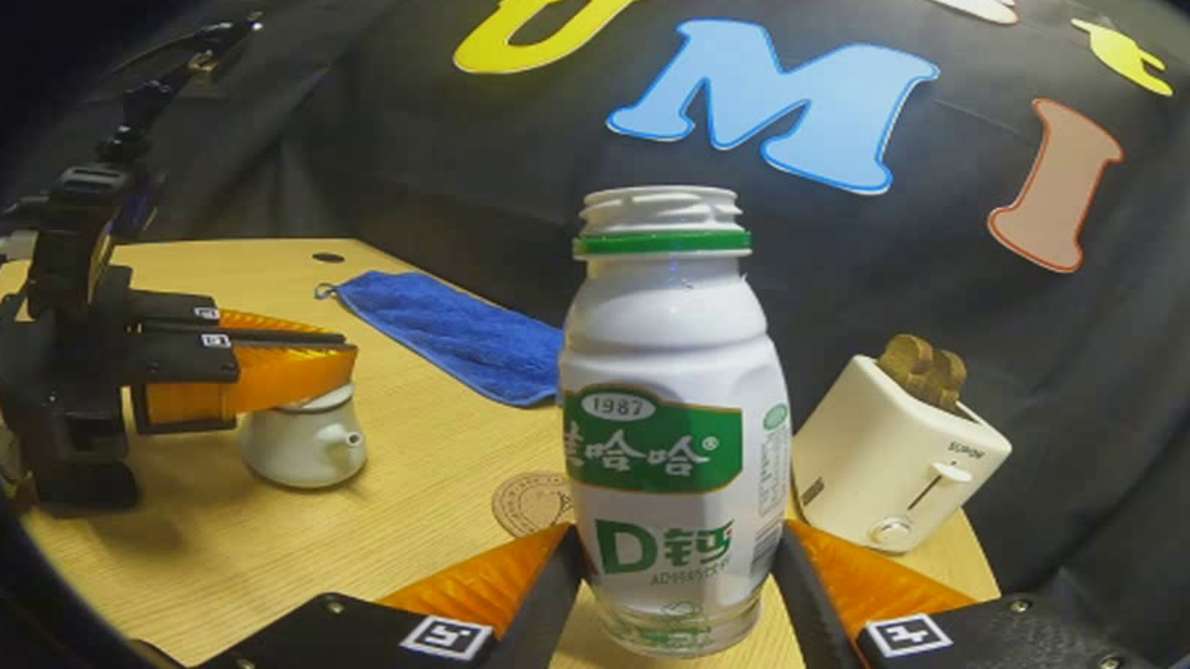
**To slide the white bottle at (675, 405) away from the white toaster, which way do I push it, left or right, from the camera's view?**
Left

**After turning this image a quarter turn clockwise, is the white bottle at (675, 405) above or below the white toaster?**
Above

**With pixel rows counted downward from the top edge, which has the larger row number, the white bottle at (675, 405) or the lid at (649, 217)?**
The white bottle

